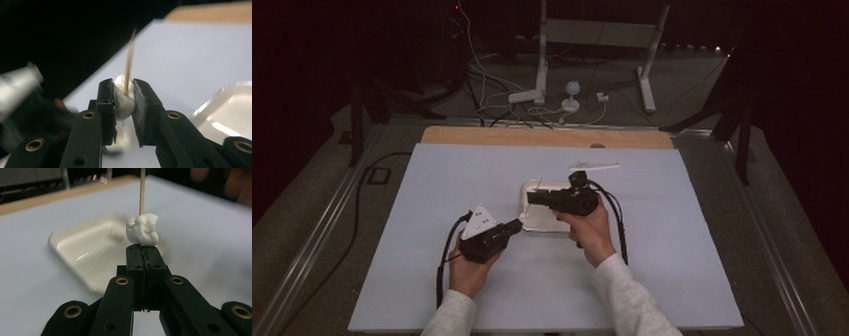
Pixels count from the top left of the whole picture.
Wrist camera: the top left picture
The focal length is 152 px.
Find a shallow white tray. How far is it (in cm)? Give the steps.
Pixel: (229, 116)
Edges: (223, 87), (223, 141)
Size in the image = 141 - 87 = 54 px
Actual size ≈ 7.2 cm
Distance = focal length · actual size / size in the image = 152 · 7.2 / 54 = 20.3 cm
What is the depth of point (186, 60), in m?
0.305
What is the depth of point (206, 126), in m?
0.205
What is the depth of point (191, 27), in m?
0.367
